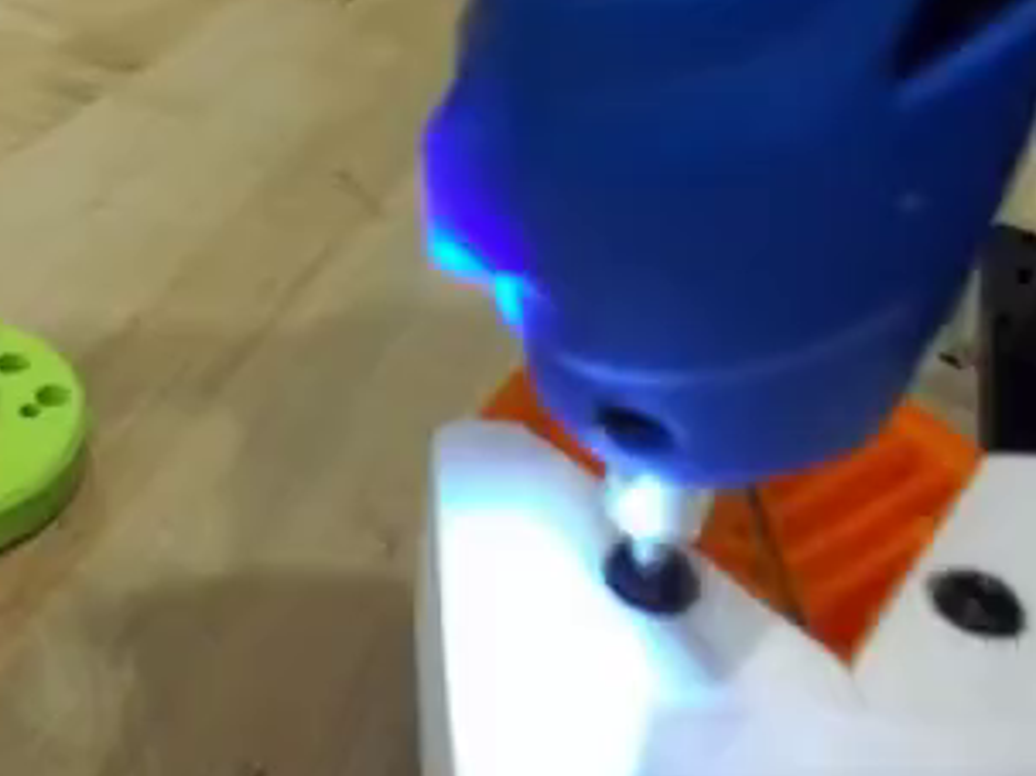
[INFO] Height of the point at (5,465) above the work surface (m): 0.019
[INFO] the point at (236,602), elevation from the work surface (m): 0.000
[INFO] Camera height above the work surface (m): 0.276
